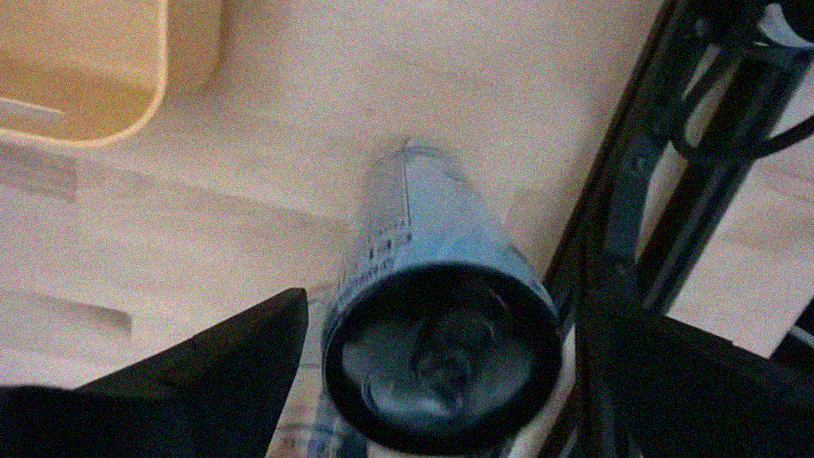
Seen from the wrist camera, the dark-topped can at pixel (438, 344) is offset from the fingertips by 0.3 cm left.
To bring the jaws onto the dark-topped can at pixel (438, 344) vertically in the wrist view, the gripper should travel 0.8 cm down.
